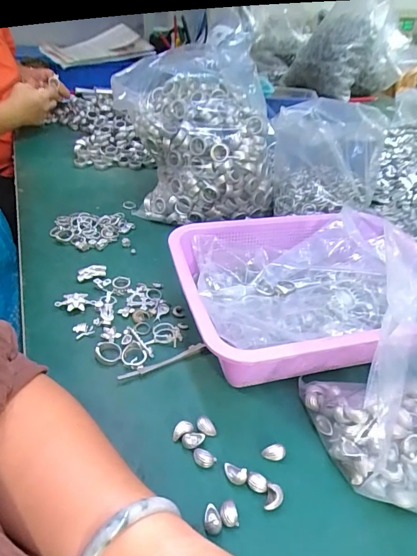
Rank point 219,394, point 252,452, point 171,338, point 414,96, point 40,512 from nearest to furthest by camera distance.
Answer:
point 40,512 < point 252,452 < point 219,394 < point 171,338 < point 414,96

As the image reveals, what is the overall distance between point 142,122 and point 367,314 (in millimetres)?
404

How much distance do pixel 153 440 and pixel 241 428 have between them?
8.0 cm

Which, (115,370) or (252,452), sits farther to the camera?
(115,370)

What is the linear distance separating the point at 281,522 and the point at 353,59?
1.360m

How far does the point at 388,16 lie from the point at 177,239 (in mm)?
1408

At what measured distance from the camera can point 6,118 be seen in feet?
2.765

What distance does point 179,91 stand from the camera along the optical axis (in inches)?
23.11

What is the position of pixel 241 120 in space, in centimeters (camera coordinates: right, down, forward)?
(4.6, -21.9, 55.4)

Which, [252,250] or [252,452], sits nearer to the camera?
[252,452]

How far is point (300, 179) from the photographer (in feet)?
2.011

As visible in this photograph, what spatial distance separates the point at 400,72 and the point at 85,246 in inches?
51.31

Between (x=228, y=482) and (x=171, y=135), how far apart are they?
445 millimetres

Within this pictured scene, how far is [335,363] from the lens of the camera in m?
0.410

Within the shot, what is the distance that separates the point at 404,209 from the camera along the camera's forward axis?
70.2 centimetres

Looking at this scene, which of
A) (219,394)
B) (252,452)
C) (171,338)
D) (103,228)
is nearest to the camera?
(252,452)

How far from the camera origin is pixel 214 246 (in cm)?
48.3

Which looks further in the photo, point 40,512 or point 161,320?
point 161,320

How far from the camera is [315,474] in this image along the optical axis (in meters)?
0.337

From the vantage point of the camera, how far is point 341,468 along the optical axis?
336 mm

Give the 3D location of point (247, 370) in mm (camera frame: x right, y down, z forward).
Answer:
(34, 79, 343)

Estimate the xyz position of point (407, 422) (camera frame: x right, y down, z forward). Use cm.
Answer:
(17.0, 12.3, 34.1)

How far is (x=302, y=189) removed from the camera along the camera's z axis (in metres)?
0.602
